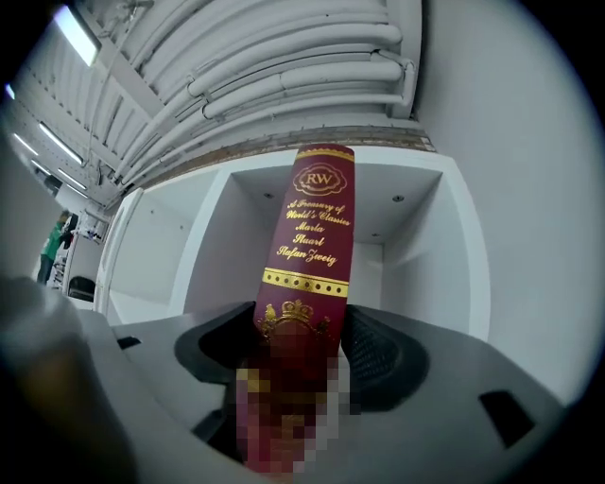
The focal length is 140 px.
Give the depth of the spot at (187, 264) relative to the camera. In mm, please. Roughly is fine.
Answer: approx. 136 mm
What depth does the camera see the spot at (373, 305) at, in mm? Roughly is fine.
Answer: approx. 284 mm
What's the depth of the spot at (378, 180) in this frame, in mm? Roughly is fine.
Answer: approx. 147 mm
Of the spot at (248, 248) and the spot at (295, 132), is the latter farther from the camera?
Answer: yes
Is distance camera to the spot at (420, 158) smaller than 300 mm?
Answer: yes
Are the camera and the spot at (260, 155) separated by more than 100 mm?
Answer: yes
